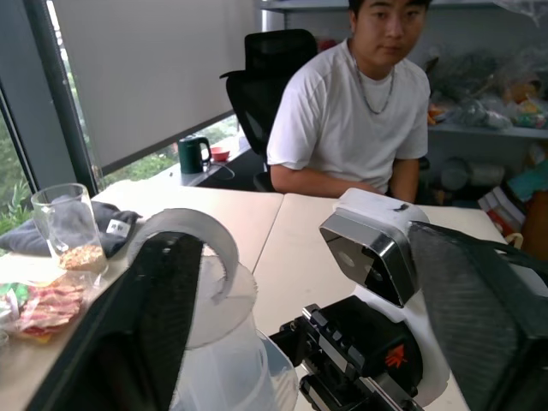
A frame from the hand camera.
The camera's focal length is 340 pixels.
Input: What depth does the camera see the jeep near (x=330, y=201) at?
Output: I can't spot any jeep.
